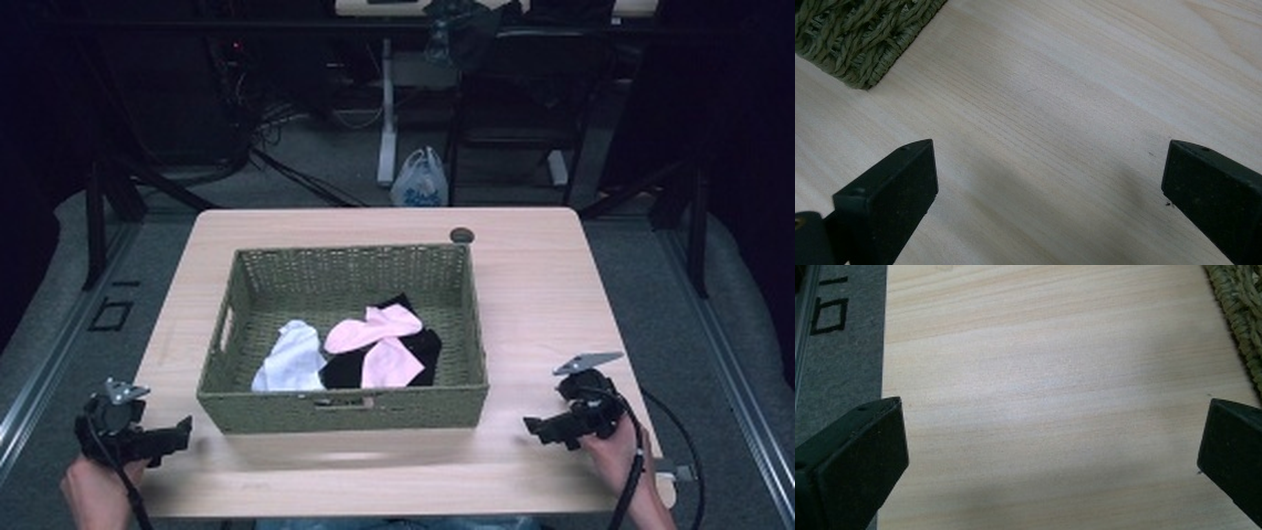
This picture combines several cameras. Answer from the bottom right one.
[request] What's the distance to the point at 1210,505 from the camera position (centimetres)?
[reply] 10.9 cm
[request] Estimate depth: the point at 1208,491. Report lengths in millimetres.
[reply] 111 mm
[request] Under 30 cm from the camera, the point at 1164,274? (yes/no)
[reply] yes
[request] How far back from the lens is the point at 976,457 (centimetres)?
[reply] 12.4 cm
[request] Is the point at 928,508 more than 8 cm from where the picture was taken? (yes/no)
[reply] yes
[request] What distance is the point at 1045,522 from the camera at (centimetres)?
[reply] 11.3 cm
